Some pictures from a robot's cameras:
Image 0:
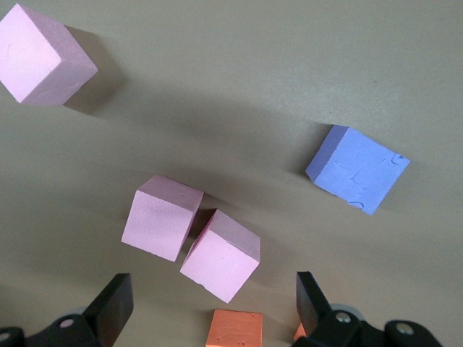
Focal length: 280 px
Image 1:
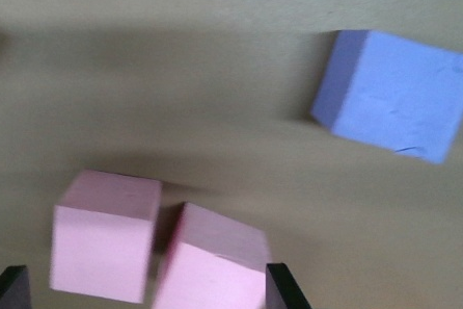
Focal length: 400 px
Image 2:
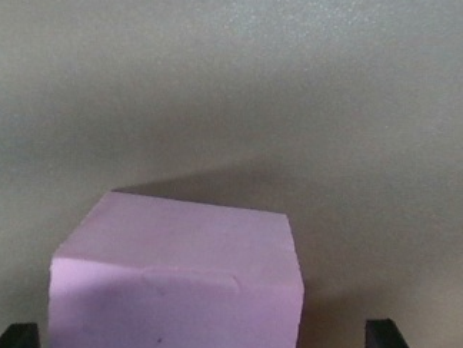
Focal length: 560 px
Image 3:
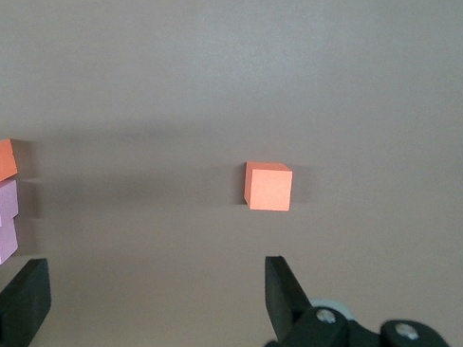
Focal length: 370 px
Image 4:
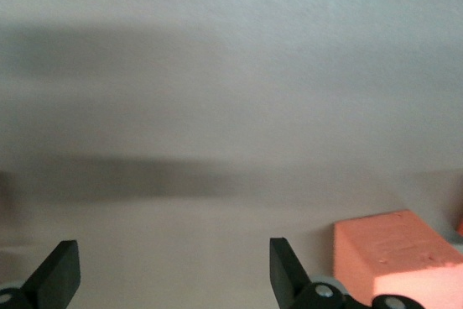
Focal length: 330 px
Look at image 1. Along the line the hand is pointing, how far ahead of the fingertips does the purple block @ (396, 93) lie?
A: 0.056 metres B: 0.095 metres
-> A: 0.056 metres
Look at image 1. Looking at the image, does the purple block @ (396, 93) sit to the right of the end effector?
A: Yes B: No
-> A: Yes
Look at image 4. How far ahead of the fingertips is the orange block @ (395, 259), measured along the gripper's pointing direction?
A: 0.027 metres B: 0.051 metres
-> B: 0.051 metres
